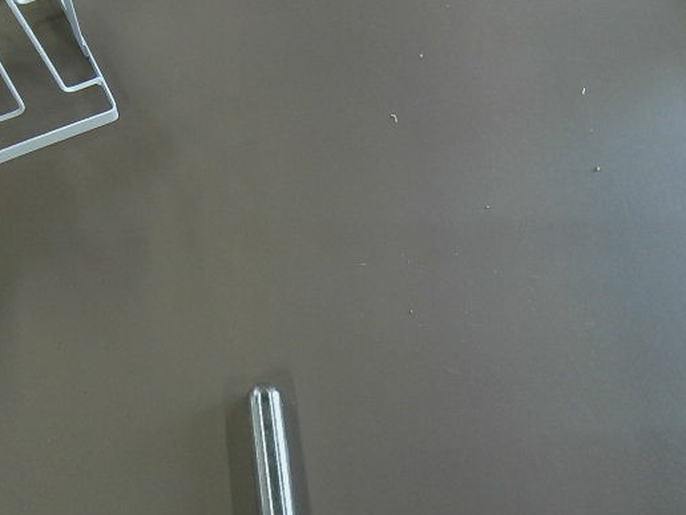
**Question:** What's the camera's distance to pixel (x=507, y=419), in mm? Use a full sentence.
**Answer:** From the lens, pixel (x=507, y=419) is about 452mm away.

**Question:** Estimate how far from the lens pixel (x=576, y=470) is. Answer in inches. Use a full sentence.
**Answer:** From the lens, pixel (x=576, y=470) is about 17.9in away.

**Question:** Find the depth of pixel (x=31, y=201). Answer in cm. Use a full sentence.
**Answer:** The distance between the lens and pixel (x=31, y=201) is 41.6cm.

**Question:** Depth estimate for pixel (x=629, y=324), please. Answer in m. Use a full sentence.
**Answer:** Pixel (x=629, y=324) has a depth from the camera of 0.497m.

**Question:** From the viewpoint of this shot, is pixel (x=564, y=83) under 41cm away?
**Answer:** no

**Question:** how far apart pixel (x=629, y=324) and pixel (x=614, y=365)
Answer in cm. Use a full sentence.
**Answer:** The distance separating pixel (x=629, y=324) and pixel (x=614, y=365) is roughly 3.7cm.

